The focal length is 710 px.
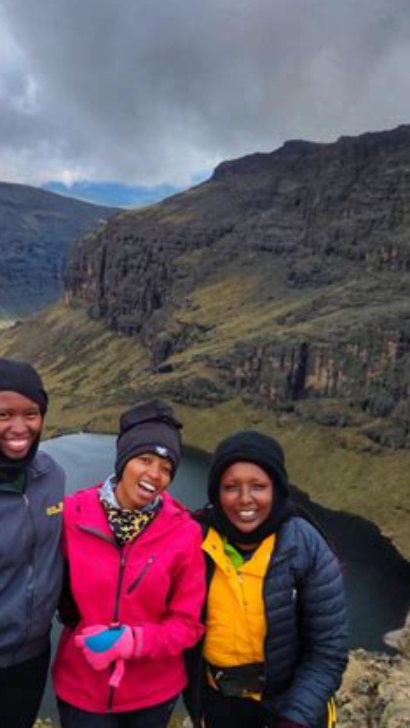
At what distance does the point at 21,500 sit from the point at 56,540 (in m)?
0.51

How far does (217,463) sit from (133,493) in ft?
2.86

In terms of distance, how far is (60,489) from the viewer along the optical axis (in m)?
6.17

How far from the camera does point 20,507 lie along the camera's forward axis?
572cm

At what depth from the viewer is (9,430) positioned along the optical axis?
18.7 ft

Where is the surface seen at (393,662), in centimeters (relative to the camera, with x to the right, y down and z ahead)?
(557, 919, 2176)

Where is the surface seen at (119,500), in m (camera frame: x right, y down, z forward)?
(-0.76, 1.26, 6.12)

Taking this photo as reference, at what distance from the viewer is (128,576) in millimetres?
5978

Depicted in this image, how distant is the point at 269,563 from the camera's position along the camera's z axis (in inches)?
249

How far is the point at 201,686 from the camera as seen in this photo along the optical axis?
6689 mm

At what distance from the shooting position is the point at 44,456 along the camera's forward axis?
255 inches

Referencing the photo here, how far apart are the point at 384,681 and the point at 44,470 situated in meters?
13.9

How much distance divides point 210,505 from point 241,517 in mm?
609

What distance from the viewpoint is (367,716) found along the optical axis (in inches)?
592

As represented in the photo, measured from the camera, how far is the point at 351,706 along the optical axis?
1563cm

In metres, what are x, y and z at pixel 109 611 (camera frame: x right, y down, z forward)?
(-0.83, 2.18, 5.95)

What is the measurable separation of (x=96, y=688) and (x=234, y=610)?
138 centimetres

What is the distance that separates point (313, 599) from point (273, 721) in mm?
1206
